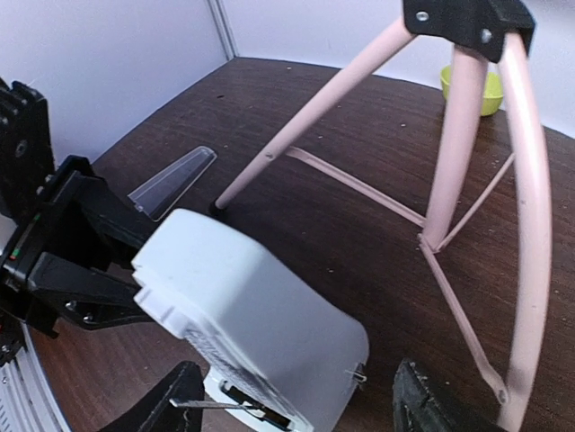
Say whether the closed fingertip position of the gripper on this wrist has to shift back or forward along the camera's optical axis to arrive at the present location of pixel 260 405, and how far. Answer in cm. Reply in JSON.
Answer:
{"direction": "forward", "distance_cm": 6.8}

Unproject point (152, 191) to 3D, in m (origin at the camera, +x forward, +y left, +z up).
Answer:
(0.401, 0.198, 0.032)

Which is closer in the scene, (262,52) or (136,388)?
(136,388)

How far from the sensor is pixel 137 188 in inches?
16.12

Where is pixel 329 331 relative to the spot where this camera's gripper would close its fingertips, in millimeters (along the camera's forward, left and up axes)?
(38, -15, 2)

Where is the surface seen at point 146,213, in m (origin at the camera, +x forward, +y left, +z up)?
(0.377, 0.194, 0.001)

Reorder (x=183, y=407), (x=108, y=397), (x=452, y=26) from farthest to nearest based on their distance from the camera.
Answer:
(x=108, y=397), (x=452, y=26), (x=183, y=407)

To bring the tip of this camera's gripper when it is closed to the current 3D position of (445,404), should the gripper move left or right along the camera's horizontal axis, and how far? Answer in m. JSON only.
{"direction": "right", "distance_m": 0.037}

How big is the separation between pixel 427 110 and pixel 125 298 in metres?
0.462

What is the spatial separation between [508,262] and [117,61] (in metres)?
0.750

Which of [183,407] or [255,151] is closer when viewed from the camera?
[183,407]

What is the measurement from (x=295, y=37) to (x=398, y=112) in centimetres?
33.1

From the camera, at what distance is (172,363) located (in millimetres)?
254

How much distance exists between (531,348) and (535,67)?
0.467 meters

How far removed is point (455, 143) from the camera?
0.147m

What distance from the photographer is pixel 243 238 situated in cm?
8.2

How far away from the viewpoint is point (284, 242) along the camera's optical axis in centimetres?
32.1

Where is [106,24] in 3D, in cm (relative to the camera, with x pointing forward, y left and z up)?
(46.5, 38.4, 39.1)

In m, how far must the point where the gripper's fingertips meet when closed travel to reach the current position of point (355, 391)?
0.158

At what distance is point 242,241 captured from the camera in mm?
81

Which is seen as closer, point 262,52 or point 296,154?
point 296,154

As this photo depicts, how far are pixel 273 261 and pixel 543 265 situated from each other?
0.328ft

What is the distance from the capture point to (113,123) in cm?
57.5

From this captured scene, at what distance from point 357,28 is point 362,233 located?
422 mm

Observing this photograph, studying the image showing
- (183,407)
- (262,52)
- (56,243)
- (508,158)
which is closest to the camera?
(183,407)

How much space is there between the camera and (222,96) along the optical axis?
57.1 cm

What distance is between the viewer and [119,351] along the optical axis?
0.268 metres
